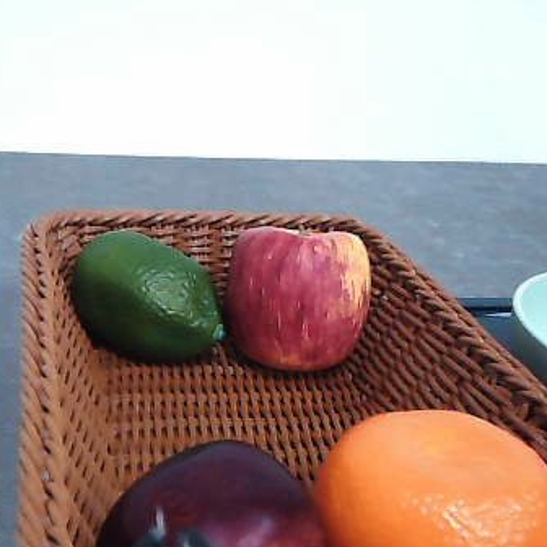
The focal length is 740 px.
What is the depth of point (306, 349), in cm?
34.8
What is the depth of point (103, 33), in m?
0.66
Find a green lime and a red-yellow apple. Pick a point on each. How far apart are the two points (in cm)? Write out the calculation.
Green lime: at (145, 297), depth ~ 34.9 cm
Red-yellow apple: at (300, 297), depth ~ 33.8 cm
Offset in the image plane ~ 7.1 cm
Depth offset = 34.9 - 33.8 = 1.1 cm
Total distance = sqrt(offset in the image plane**2 + depth offset**2) = sqrt(7.1**2 + 1.1**2) = 7.2 cm
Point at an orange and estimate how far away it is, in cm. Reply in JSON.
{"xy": [438, 510], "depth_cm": 21.7}
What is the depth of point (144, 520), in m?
0.21
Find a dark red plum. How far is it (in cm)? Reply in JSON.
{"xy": [215, 525], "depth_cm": 20.3}
